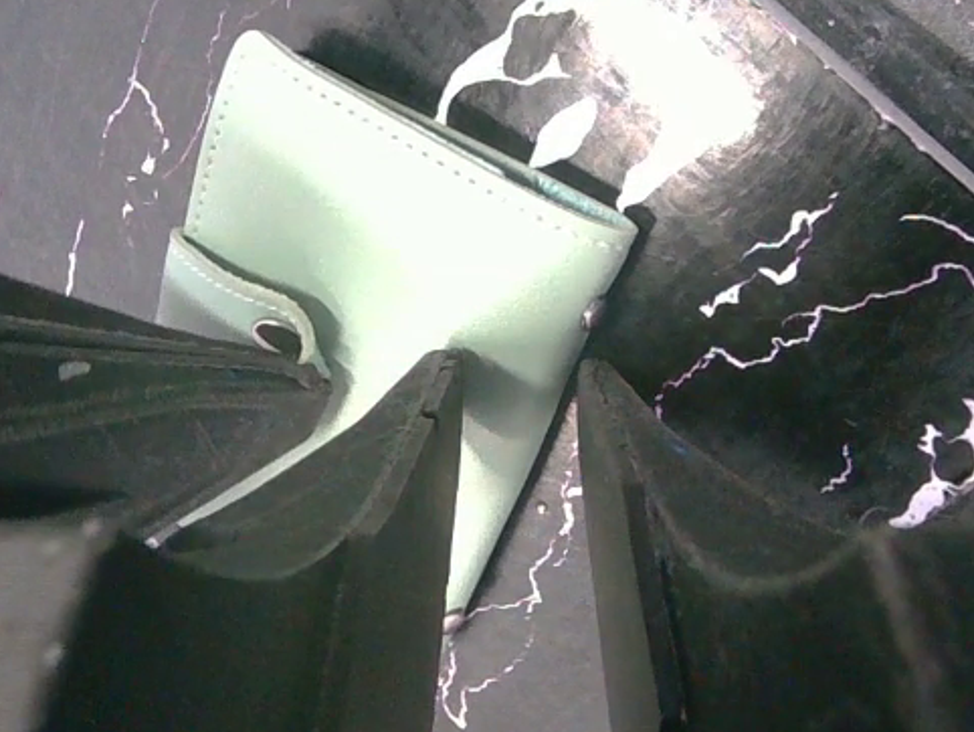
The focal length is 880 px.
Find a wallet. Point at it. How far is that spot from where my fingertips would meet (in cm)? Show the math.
Where the fingertips would meet: at (515, 377), depth ≈ 14.9 cm
Wallet: at (376, 245), depth ≈ 15.0 cm
Ahead = object depth − fingertip depth = 15.0 − 14.9 = 0.1 cm
Right of the fingertips ≈ -2.4 cm
Down from the fingertips ≈ -2.2 cm
Distance = √(ahead² + right² + down²) = √(0.1² + (-2.4)² + (-2.2)²) = 3.3 cm
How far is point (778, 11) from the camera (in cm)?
12.8
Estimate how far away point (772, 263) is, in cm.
13.4
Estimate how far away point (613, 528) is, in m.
0.094
